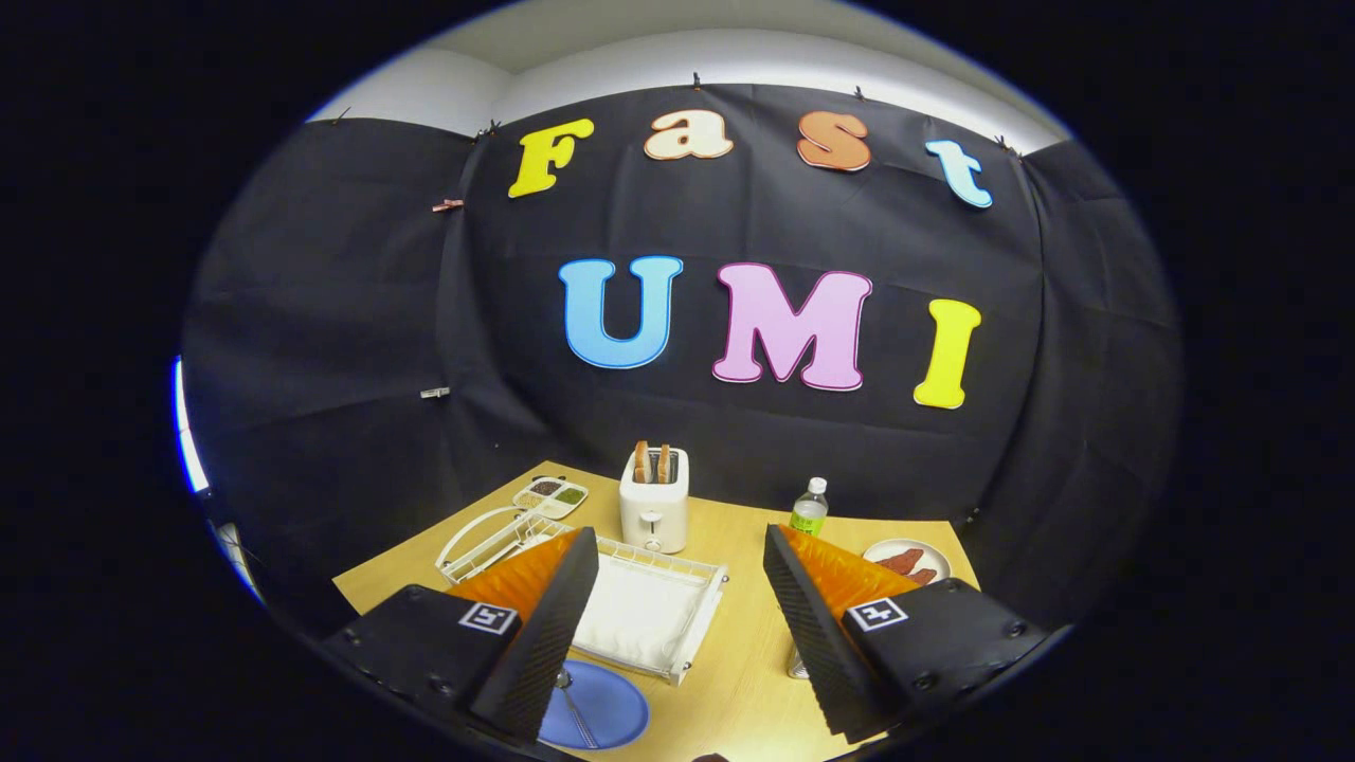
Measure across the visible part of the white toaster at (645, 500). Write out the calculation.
True size ≈ 10.7 cm
Edges: (620, 500), (686, 500)
Size in pixels = 686 - 620 = 66 px
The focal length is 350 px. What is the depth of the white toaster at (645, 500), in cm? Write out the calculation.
Depth = focal length · true size / size in pixels = 350 · 10.7 / 66 = 56.7 cm
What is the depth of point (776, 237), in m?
0.67
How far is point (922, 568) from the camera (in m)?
0.46
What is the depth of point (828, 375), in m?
0.72
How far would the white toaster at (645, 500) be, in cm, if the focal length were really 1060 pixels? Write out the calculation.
Depth = focal length · true size / size in pixels = 1060 · 10.7 / 66 = 171.8 cm
